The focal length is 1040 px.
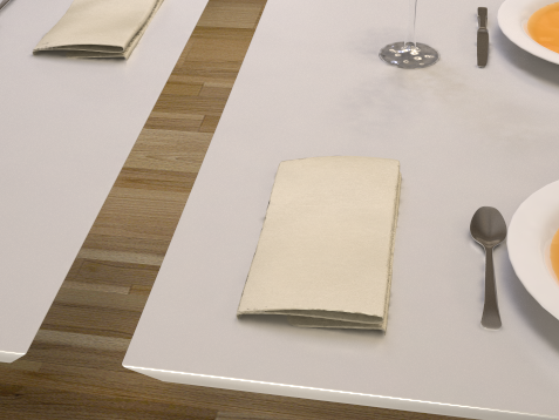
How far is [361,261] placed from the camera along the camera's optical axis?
1.05 metres

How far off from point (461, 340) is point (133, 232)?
1511mm

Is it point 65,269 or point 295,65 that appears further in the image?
point 295,65

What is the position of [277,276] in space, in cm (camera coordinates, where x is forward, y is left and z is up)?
(104, 0, -7)

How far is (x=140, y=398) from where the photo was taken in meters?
1.98

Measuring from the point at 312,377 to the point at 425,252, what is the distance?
0.72 ft

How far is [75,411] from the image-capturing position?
1.95 metres

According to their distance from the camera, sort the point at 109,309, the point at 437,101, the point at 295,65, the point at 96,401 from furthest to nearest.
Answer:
the point at 109,309 > the point at 96,401 > the point at 295,65 > the point at 437,101

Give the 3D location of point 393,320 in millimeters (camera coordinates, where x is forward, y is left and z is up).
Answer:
(1007, -108, -105)

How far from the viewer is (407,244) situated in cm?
110

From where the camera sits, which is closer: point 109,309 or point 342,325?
point 342,325

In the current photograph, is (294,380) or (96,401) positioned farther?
(96,401)

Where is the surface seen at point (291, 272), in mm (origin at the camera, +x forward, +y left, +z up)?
(1038, -11, -62)

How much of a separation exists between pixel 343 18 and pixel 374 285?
66cm

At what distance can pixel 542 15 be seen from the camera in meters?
1.52

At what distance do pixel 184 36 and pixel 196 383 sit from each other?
69 centimetres

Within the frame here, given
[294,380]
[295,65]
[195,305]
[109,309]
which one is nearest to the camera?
[294,380]

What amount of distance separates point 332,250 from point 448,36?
1.84ft

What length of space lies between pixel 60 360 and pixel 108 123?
0.87 m

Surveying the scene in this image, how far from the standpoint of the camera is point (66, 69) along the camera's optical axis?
1.44m

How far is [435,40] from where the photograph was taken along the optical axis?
1501mm

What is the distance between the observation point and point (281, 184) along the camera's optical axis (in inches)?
46.4

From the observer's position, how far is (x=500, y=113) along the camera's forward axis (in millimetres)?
1327
